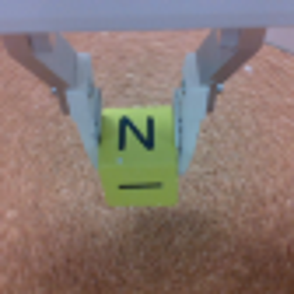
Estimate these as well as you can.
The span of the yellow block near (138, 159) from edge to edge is 3.5 cm.
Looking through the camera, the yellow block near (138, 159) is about 16.3 cm away.
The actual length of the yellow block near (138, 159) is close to 4.9 cm.
